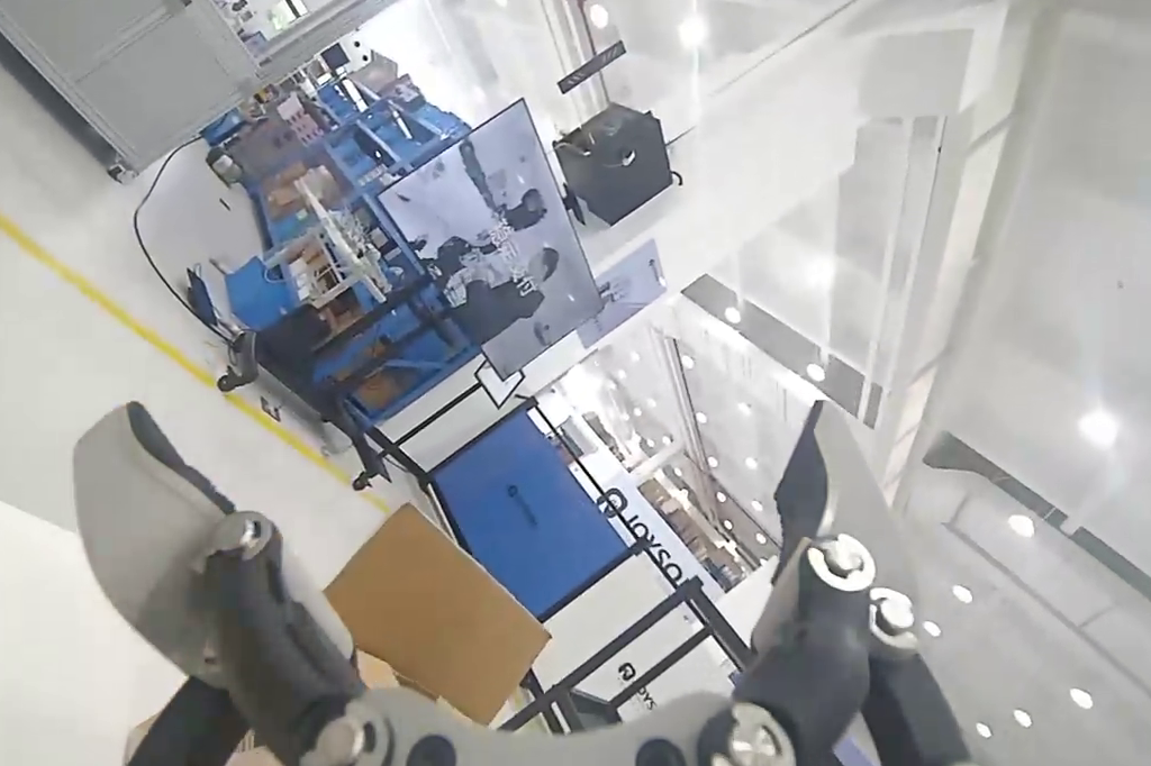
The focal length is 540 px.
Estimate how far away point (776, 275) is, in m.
9.37
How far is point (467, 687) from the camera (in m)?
0.55
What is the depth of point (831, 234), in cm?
853.7
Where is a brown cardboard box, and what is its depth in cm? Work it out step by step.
Location: (417, 603)
Edge pixels: (395, 668), (484, 568)
Apparent span = √((484 − 395)² + (668 − 568)²) = 134 px
Physical span ≈ 11.8 cm
Depth = focal length × physical span / apparent span = 540 × 11.8 / 134 = 47.6 cm
